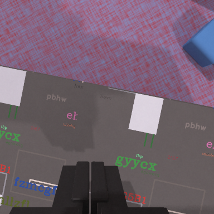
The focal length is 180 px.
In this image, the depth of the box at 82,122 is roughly 11.4 cm.
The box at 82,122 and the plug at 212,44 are 13.2 cm apart.
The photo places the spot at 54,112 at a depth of 11.4 cm.
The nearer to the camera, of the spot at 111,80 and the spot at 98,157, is the spot at 98,157.
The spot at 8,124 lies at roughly 11.3 cm from the camera.
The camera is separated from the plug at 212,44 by 16.1 cm.
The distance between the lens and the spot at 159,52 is 18.3 cm.
